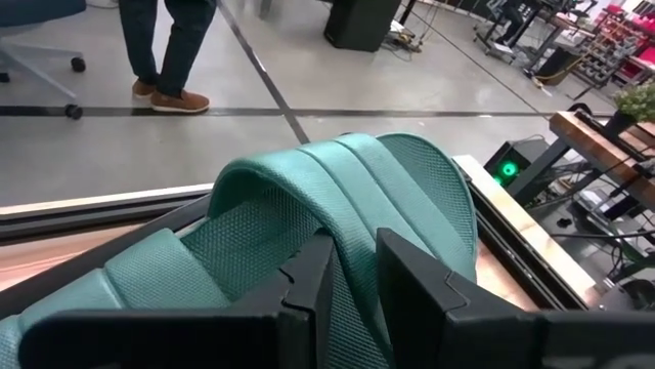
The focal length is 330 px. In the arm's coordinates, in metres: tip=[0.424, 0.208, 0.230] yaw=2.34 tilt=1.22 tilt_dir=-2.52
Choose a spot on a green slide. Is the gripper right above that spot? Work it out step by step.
Green slide: pixel (355, 183)
Spot straight below the gripper: (360, 245)
Offset right in the picture ≈ -0.003 m
Offset up in the picture ≈ 0.023 m
Picture right, in the arm's axes = (cos(yaw), sin(yaw)) = (cos(2.34), sin(2.34)) = (-0.696, 0.718)
Picture up, in the arm's axes = (-sin(yaw), cos(yaw)) = (-0.718, -0.696)
Move = offset right × picture right + offset up × picture up = -0.003 × (-0.696, 0.718) + 0.023 × (-0.718, -0.696) = (-0.014, -0.018) m
Target = tip + move = (0.424, 0.208) + (-0.014, -0.018) = (0.410, 0.190) m
Length of the move = √((-0.014)² + (-0.018)²) = 0.023 m
Lined up (within 0.02 m)? 0.023 ≥ 0.02, so no
